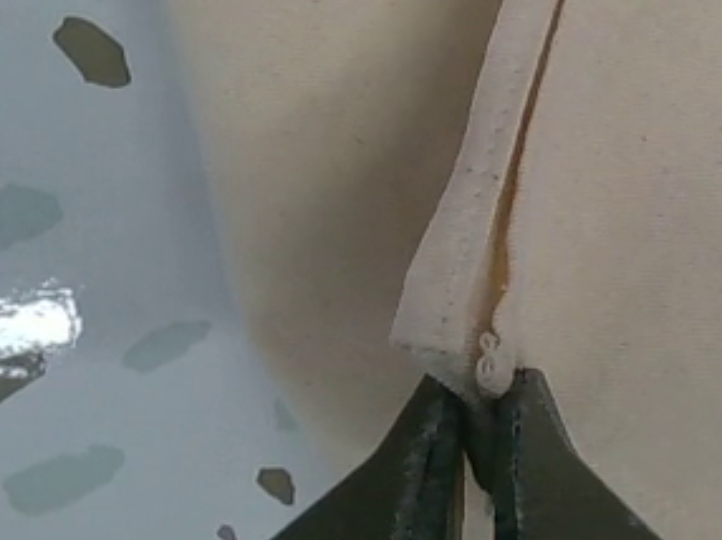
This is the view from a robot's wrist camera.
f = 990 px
Operator: Compute the depth of pixel (650, 468) in camera coordinates. Give it in centimetres. A rough figure will do. Leave out the unit.
Robot: 21
Operator: If I'm looking through this camera, how far away is the pale stitched hem near (521, 31) in centimetres? A rough figure will do. Leave out the unit.
Robot: 17
Operator: Quick sanity check: pixel (518, 3) more than 30 cm out from the camera? Return a boolean.
Robot: false
Operator: Find the distance between pixel (87, 79) and the camera. Give it in centimetres. A rough figure will do. Leave out the unit.
Robot: 17
Operator: Please give distance of the pale stitched hem near (521, 31) from pixel (87, 79). Give it in centimetres. A rough figure will do. Leave out the unit.
Robot: 7
Operator: Distance between pixel (650, 468) and pixel (69, 432) please
Give it in centimetres. A rough figure will do. Leave out the unit.
Robot: 12
Operator: Let me know the depth of pixel (233, 205). Give it in centimetres. A rough figure will do. Leave out the unit.
Robot: 19
Operator: Work out how far pixel (576, 314) is from the camera's viewpoint. Give it in centimetres. A rough figure will do. Leave out the unit.
Robot: 19
